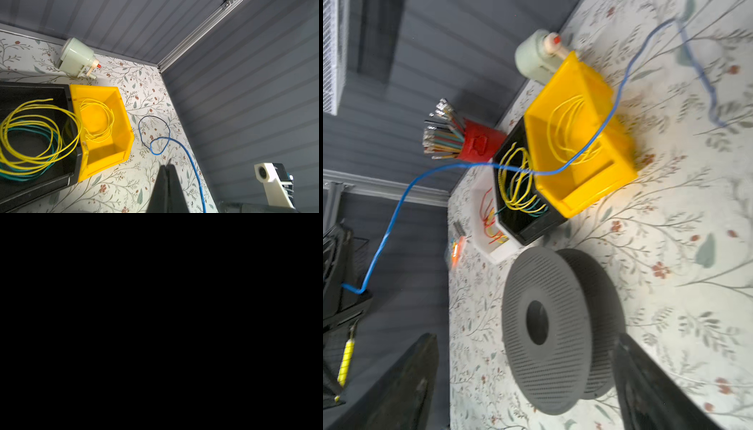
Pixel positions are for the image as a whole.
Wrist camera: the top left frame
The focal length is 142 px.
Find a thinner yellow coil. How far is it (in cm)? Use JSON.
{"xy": [97, 123], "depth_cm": 38.5}
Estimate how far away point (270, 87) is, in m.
0.528
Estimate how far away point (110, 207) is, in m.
0.319
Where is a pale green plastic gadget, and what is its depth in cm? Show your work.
Pixel: (76, 59)
Edges: (74, 76), (85, 44)
Size in pixels = √((85 - 74)² + (76 - 44)²) = 34 px
Actual size ≈ 8.9 cm
Depth = focal length · actual size / size in pixels = 142 · 8.9 / 34 = 37.2 cm
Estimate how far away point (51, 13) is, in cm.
37.9
